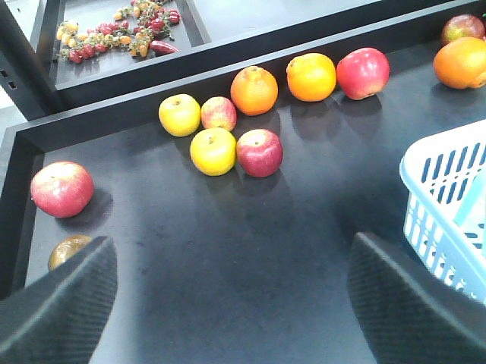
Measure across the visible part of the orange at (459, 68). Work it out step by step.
True size: about 8.9 cm
Edge pixels: (459, 38), (459, 88)
Apparent size = 88 - 38 = 50 px
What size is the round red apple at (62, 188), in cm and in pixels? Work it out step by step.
True size: about 9.5 cm
Edge pixels: (35, 174), (88, 201)
Apparent size = sqrt((88 - 35)^2 + (201 - 174)^2) = 59 px
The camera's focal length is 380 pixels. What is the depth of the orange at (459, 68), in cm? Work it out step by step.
Distance from the camera = focal length * true size / apparent size = 380 * 8.9 / 50 = 67.6 cm
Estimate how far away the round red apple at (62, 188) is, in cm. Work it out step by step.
Distance from the camera = focal length * true size / apparent size = 380 * 9.5 / 59 = 61.2 cm
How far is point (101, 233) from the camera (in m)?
0.616
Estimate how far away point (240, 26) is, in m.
1.021
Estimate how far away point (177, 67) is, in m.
0.840
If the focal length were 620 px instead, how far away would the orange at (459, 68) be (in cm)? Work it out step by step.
Distance from the camera = focal length * true size / apparent size = 620 * 8.9 / 50 = 110.4 cm
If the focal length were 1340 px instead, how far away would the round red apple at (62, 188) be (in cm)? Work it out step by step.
Distance from the camera = focal length * true size / apparent size = 1340 * 9.5 / 59 = 215.8 cm
